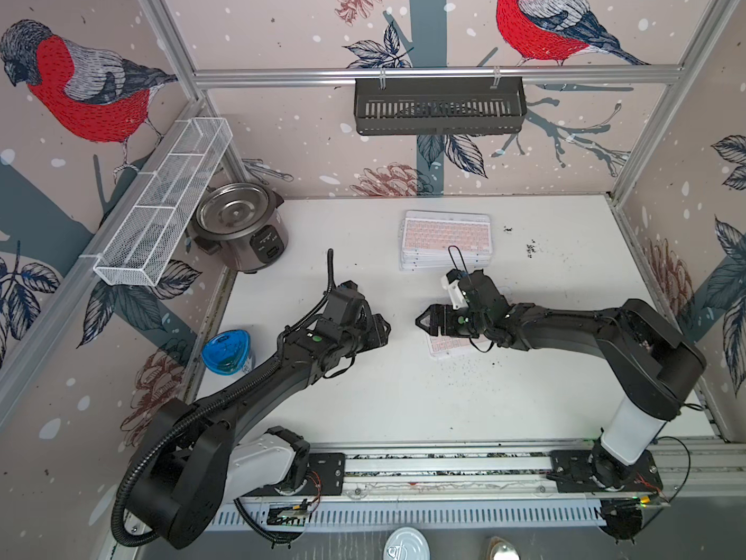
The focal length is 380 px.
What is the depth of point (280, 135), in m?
1.101
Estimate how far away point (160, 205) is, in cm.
79.0
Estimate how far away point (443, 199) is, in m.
1.252
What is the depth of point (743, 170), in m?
0.752
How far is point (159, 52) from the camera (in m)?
0.868
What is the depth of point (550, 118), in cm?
107.8
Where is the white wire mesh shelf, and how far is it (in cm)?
(155, 214), 77.3 cm
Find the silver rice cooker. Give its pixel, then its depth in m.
(240, 222), 1.006 m
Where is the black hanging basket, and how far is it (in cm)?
(383, 106), 95.7 cm
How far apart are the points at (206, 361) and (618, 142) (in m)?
1.200
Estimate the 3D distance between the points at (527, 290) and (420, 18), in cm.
71.8
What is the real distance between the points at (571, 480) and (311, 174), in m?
1.021
